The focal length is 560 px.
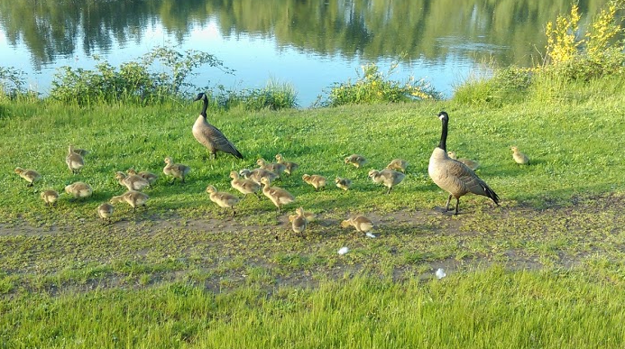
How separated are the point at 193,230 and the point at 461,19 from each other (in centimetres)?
3103

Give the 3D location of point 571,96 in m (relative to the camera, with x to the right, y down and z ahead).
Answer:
(6.69, -2.01, 14.98)

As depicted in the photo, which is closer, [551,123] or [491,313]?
[491,313]

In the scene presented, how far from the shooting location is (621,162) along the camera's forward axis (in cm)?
1030

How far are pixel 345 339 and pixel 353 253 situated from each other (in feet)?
6.46

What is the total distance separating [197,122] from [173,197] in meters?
2.11

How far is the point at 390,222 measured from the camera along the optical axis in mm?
7403

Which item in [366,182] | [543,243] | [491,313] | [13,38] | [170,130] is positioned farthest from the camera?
[13,38]

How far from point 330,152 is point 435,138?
2308 mm

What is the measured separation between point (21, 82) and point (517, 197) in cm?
1534

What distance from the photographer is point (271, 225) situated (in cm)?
725

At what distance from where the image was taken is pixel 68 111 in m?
13.0

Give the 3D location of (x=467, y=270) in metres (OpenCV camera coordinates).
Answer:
(1.62, 1.01, 6.02)

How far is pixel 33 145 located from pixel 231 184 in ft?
15.0

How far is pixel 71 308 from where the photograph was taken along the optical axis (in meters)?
4.87

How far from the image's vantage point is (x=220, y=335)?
14.7 feet

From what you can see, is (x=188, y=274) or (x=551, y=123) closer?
(x=188, y=274)

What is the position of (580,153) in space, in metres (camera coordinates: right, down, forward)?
(4.92, -0.38, 10.66)

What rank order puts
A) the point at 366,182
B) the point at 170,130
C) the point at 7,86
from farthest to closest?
the point at 7,86 → the point at 170,130 → the point at 366,182

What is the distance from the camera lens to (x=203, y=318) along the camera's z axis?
4859mm

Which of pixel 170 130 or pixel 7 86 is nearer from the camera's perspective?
pixel 170 130

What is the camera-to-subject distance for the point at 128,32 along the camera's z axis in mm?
26876

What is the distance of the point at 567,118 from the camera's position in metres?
12.9
